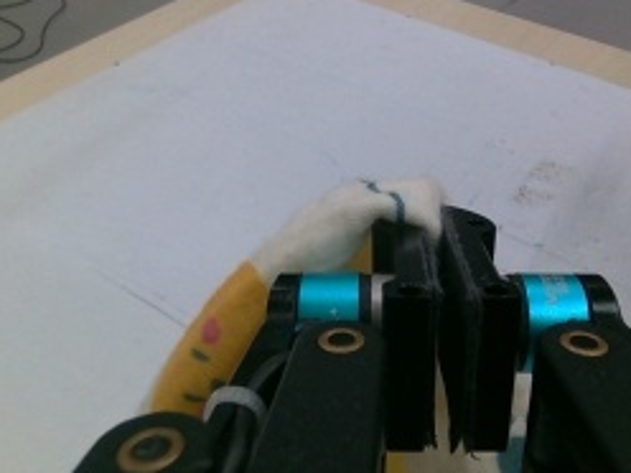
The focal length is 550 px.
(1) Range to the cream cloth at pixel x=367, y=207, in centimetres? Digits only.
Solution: 11.2
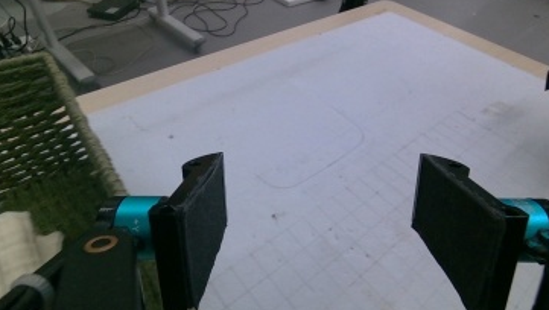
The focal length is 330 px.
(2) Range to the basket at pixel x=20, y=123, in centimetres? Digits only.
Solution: 27.5
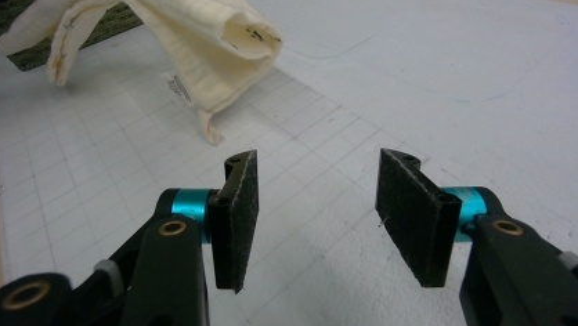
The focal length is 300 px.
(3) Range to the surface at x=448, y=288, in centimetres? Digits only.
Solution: 13.9
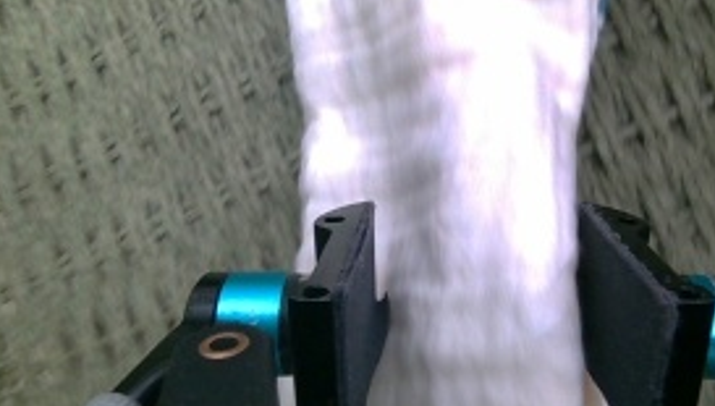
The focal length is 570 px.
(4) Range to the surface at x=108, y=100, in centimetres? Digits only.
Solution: 16.3
